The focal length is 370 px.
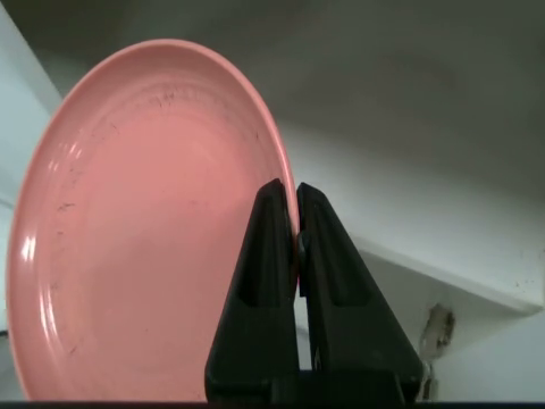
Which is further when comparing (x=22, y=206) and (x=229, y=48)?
(x=229, y=48)

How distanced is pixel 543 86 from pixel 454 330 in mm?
227

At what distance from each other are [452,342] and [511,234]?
120 millimetres

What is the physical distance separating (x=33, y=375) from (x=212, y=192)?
12.9 centimetres

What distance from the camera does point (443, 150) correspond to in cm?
29.5

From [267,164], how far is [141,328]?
9.8cm

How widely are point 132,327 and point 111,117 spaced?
0.342ft

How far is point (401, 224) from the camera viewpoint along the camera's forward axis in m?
0.265

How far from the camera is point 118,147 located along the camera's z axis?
18.2cm

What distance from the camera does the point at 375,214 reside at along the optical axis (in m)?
0.271

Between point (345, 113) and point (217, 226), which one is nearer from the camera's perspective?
point (217, 226)

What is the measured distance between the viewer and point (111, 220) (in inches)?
7.16

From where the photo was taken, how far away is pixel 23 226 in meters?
0.192

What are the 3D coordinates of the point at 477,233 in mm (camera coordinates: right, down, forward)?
(143, 20, 258)

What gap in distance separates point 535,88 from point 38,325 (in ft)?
1.350

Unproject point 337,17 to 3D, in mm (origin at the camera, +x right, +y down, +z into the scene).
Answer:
(68, -196, 384)

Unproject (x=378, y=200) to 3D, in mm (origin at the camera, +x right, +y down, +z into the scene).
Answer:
(79, -3, 276)

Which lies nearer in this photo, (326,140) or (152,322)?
(152,322)

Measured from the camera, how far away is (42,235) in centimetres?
19.4

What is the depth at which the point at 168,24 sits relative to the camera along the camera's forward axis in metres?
0.395

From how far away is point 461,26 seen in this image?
0.367 metres
